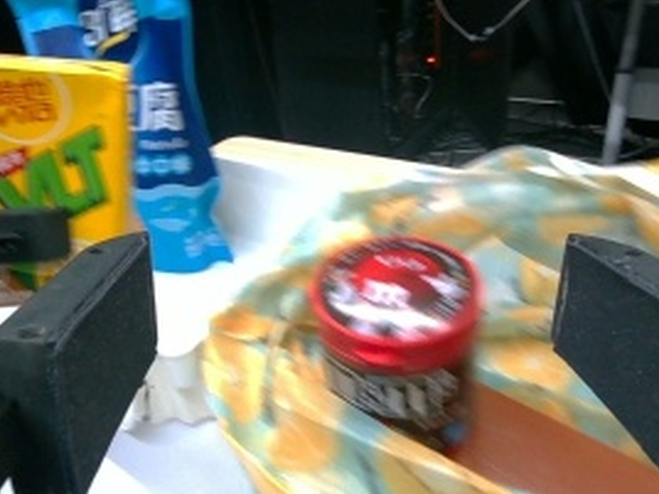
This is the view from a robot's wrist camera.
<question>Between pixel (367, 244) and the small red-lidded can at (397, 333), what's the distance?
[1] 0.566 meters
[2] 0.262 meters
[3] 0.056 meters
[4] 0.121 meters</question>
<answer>3</answer>
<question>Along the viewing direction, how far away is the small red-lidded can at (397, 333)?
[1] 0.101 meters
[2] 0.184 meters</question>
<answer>2</answer>
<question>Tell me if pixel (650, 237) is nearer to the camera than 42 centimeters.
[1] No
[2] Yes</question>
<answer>2</answer>
